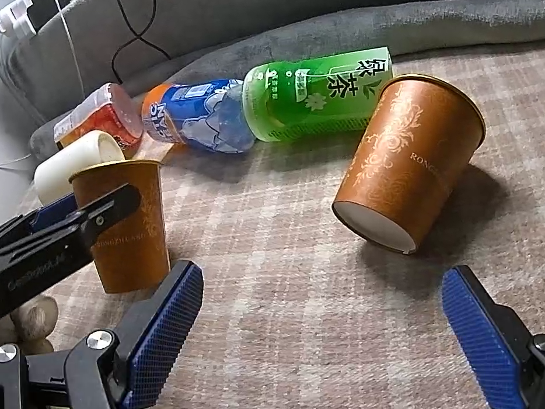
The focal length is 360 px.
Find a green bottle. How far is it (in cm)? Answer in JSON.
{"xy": [328, 94], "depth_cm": 25.1}
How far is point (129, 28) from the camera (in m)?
0.37
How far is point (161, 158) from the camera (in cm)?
36.3
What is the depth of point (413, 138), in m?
0.18
